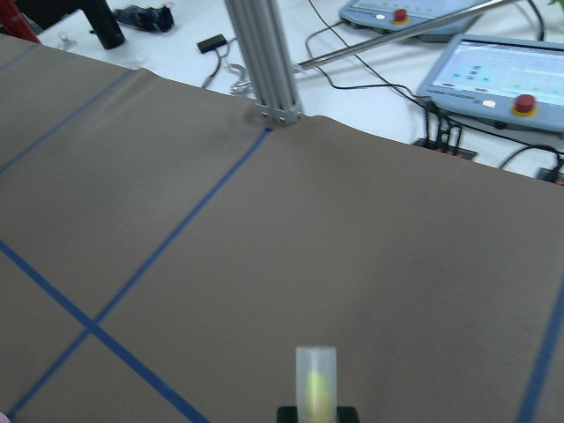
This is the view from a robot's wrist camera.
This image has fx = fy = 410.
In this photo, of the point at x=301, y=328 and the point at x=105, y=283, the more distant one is the point at x=105, y=283.
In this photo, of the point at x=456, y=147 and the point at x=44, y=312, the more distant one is the point at x=456, y=147.
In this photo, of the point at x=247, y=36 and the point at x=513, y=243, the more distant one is the point at x=247, y=36.
